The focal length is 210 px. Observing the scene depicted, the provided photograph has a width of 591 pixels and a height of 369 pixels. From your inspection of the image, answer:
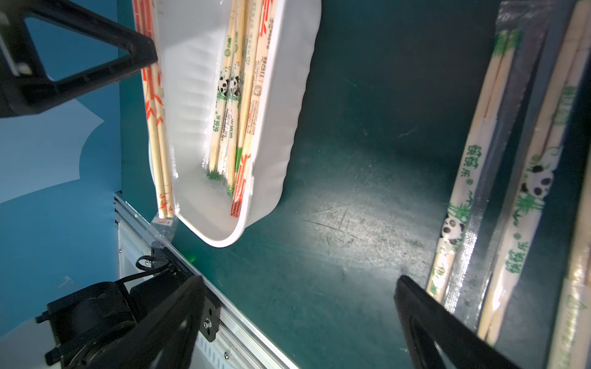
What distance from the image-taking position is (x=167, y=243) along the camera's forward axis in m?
0.37

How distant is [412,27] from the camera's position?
14.1 centimetres

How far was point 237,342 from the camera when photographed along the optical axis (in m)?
0.29

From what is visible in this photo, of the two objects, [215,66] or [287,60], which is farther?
[215,66]

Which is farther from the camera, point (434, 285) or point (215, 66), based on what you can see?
point (215, 66)

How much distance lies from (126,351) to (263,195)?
0.13 meters

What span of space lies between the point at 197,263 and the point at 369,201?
0.28 metres

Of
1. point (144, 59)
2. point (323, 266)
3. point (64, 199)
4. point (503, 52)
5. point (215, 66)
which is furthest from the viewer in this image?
point (64, 199)

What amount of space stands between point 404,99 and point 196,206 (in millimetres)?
213

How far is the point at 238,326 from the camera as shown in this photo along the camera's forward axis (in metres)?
0.28

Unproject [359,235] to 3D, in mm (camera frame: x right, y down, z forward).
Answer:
(55, 46, 176)

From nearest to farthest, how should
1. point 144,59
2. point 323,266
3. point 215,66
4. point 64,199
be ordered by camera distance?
point 144,59 → point 323,266 → point 215,66 → point 64,199

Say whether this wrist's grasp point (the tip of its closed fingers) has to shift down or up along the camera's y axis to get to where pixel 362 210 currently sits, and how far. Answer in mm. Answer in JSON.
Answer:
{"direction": "up", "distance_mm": 25}

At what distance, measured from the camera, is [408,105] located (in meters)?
0.15

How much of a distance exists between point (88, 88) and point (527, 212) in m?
0.28

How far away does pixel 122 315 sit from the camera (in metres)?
0.26

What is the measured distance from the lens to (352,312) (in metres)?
0.19

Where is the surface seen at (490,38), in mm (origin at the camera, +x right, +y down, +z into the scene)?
(114, -75, 121)

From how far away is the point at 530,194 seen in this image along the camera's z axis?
0.386ft

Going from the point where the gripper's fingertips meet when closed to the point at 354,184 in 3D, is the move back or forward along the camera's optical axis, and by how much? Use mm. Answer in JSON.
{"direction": "forward", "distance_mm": 79}

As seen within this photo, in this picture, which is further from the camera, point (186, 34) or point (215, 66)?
point (215, 66)

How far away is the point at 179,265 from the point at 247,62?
315mm

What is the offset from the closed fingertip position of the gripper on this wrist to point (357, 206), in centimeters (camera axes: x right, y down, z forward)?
(5.2, -2.8, 7.9)

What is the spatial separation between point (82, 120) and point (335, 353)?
22.56 inches

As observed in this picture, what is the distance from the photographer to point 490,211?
0.422ft

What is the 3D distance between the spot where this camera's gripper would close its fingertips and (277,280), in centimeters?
15.1

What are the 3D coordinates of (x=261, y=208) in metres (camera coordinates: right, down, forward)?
(-0.030, 0.027, 0.189)
